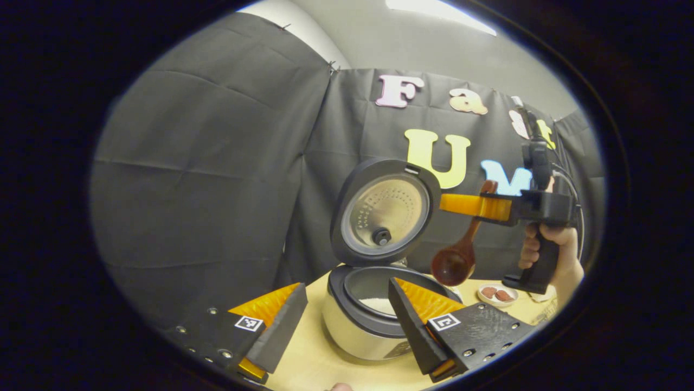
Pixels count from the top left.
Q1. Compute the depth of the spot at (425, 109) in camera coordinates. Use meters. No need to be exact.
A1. I'd estimate 0.85 m.

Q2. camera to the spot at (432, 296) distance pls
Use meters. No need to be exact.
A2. 0.10 m.

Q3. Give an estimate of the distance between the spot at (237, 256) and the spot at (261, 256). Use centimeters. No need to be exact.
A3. It's about 14 cm.

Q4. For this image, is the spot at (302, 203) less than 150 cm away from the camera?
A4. Yes

